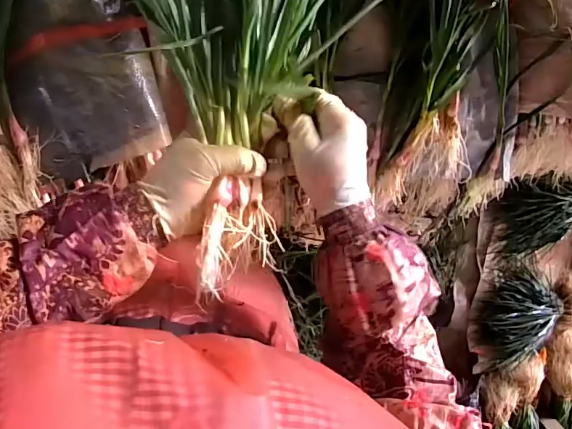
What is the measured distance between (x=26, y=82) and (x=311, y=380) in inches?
17.40

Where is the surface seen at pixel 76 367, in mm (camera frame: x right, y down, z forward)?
(-107, 84, 208)

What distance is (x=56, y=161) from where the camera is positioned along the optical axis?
0.486 metres

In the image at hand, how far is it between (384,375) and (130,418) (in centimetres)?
23.4

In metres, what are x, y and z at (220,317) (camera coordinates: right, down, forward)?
(-0.060, 0.099, 0.415)

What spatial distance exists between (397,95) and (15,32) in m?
0.467

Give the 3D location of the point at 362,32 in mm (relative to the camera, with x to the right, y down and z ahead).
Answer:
(103, -216, 507)

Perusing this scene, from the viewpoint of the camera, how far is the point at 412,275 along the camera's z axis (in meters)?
0.367

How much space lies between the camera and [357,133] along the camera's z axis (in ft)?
1.262

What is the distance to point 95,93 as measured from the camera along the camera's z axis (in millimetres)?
459

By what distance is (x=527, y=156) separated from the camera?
60.4cm

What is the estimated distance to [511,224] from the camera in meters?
1.440

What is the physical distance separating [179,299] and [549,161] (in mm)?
588

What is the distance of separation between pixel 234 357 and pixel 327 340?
6.72 inches

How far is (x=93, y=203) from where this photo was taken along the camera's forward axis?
1.032 ft

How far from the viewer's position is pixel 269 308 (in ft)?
1.752

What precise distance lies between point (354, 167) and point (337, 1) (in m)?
0.234

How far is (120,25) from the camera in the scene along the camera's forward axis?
1.459 ft
